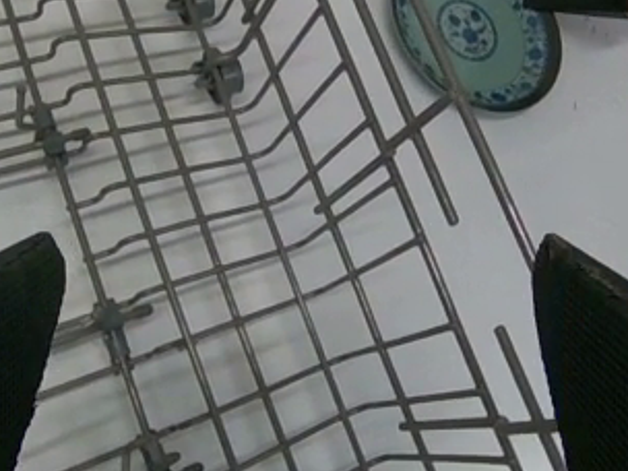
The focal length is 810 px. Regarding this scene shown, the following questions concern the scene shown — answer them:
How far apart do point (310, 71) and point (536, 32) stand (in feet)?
0.671

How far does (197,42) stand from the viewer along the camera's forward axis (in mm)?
523

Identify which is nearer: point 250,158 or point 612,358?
point 612,358

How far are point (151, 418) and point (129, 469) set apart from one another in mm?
31

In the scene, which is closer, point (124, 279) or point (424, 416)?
point (124, 279)

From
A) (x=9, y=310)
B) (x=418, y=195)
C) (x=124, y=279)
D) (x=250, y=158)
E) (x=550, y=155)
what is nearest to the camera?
(x=9, y=310)

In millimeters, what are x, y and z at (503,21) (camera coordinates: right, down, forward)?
(150, -169, 628)

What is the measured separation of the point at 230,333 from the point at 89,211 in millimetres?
108

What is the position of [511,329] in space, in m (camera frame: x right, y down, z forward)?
(0.134, 0.063, 0.559)

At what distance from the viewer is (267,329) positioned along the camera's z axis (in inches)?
19.42

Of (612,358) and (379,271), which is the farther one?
(379,271)

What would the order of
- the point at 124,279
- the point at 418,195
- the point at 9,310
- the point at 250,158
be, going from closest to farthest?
1. the point at 9,310
2. the point at 124,279
3. the point at 250,158
4. the point at 418,195

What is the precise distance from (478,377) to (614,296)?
0.259 metres

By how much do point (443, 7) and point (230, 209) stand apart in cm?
24.2

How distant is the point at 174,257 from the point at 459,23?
0.291 m

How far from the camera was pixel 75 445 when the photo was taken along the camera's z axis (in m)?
0.435

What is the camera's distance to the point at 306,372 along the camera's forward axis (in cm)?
48.9

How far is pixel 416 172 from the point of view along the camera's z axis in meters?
0.563

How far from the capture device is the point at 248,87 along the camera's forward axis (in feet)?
1.737

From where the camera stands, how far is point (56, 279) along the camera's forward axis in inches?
5.81

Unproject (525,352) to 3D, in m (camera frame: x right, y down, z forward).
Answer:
(0.144, 0.078, 0.558)

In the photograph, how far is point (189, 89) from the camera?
1.667 ft

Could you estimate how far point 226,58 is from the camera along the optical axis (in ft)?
1.575
